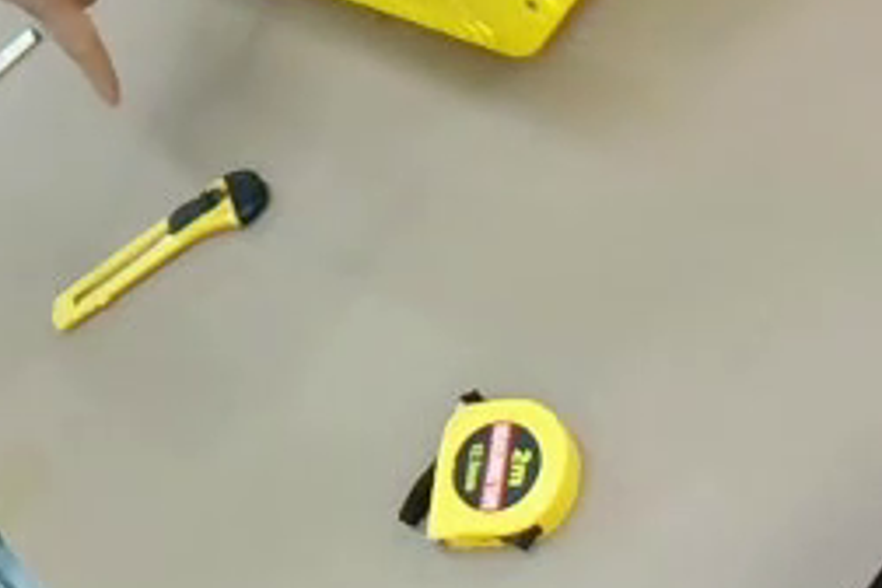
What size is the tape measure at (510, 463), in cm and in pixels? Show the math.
Actual span: about 6.6 cm
Edge pixels: (465, 548), (542, 403)
Span in the image = sqrt((542 - 465)^2 + (548 - 403)^2) = 164 px
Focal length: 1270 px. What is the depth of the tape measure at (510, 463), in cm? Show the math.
Distance from the camera = focal length * actual span / span in the image = 1270 * 6.6 / 164 = 51.1 cm
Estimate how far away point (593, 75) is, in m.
0.60
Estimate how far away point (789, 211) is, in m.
0.51
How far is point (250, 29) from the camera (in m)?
0.75
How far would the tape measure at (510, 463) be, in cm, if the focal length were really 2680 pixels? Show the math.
Distance from the camera = focal length * actual span / span in the image = 2680 * 6.6 / 164 = 107.9 cm
